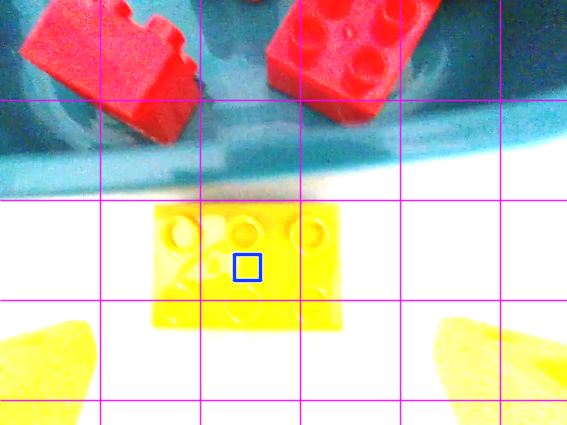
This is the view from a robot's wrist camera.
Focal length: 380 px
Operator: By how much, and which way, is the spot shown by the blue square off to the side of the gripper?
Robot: left: 0.4cm
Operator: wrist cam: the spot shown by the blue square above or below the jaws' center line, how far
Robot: up: 1.6cm
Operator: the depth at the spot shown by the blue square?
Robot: 9.2cm
